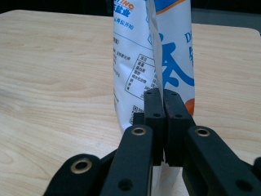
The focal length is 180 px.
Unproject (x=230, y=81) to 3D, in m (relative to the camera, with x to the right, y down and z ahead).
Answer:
(0.154, -0.024, 0.259)

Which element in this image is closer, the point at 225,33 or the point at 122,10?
the point at 122,10

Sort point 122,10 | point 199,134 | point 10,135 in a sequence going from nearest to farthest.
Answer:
point 199,134, point 122,10, point 10,135

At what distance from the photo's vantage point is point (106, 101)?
24.9cm

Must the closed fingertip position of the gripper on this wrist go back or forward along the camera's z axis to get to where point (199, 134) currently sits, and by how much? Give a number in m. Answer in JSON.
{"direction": "back", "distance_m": 0.043}

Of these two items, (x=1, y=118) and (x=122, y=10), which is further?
(x=1, y=118)

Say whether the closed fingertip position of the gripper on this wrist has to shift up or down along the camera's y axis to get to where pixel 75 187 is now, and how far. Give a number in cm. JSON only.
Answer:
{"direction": "down", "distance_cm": 1.8}

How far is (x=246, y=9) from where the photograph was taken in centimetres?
126.6

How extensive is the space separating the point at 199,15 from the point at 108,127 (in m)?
1.527

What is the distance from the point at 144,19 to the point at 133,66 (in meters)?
0.036

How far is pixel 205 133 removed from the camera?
0.070 m

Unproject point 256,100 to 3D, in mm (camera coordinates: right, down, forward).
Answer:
(171, 3, 225)

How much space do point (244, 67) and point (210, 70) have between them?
0.061m

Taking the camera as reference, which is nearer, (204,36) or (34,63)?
(34,63)

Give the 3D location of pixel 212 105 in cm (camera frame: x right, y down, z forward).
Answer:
(10.8, 1.0, 22.5)

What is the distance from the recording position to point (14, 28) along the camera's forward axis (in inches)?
20.09

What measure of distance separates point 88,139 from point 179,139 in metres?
0.146

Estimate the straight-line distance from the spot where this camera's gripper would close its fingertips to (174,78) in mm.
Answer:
28

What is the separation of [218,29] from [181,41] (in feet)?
1.251

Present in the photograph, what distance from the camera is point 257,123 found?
196 mm

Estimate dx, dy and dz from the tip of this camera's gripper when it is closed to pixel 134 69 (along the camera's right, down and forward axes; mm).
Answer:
(-15, -29, 30)

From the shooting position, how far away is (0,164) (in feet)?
0.619

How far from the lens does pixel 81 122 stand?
0.223 m

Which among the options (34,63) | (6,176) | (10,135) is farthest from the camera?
(34,63)

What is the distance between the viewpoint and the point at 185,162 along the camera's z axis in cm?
7.5

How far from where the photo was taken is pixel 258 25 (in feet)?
4.216
